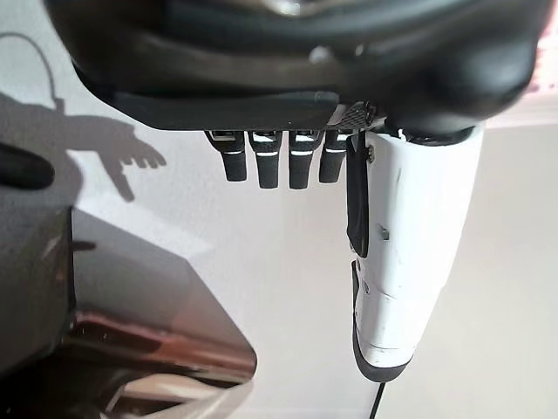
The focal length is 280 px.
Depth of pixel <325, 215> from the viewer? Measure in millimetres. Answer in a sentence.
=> Pixel <325, 215> lies at roughly 1103 millimetres from the camera.
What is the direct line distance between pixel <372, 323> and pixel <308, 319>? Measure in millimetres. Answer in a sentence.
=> In the real scene, pixel <372, 323> and pixel <308, 319> are separated by 1113 millimetres, point to point.
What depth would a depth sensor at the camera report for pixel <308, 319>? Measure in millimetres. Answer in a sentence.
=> The camera sees pixel <308, 319> at a depth of 1126 millimetres.
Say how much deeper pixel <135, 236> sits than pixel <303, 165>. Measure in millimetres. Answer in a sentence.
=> Along the optical axis, pixel <135, 236> is offset behind pixel <303, 165> by 450 millimetres.
